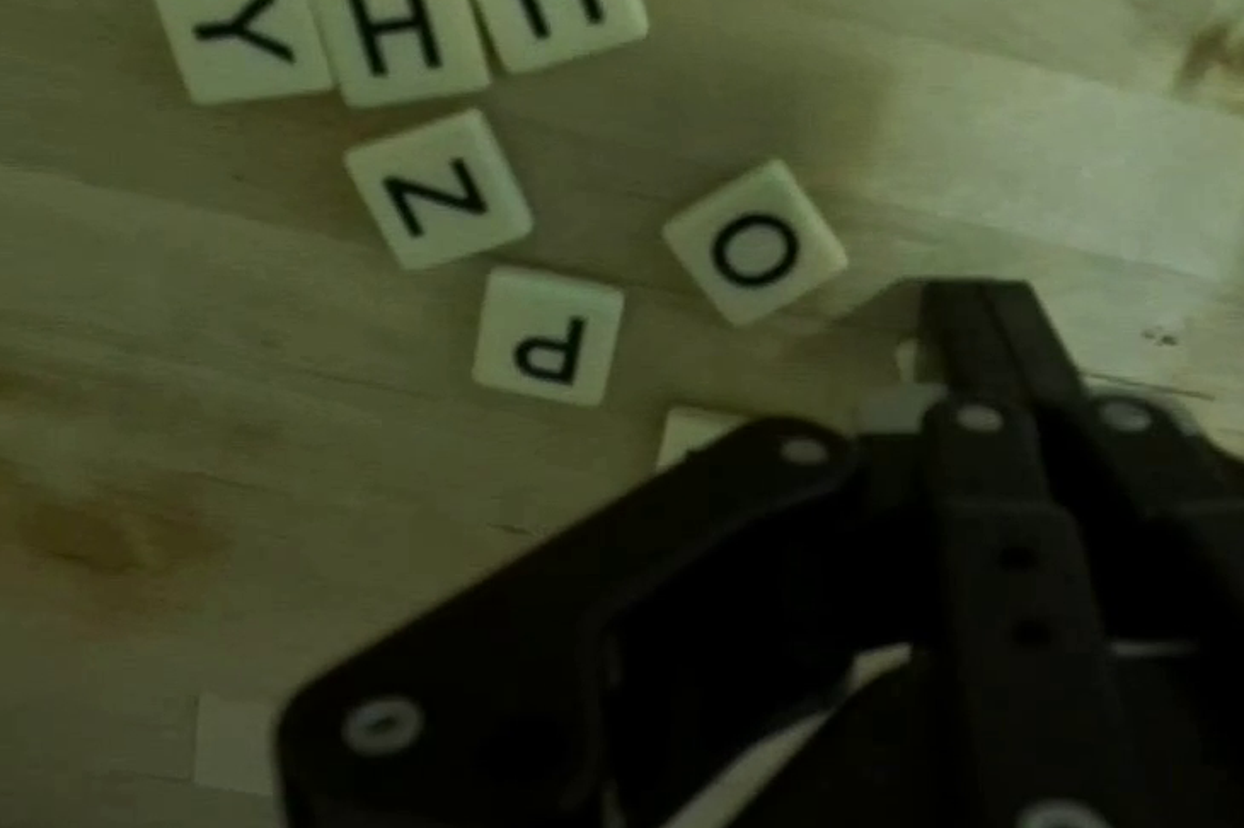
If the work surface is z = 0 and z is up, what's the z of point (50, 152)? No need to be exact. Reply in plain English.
Point (50, 152) is 0 cm above the work surface.
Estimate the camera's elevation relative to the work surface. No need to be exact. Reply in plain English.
The camera is 15 cm above the work surface.
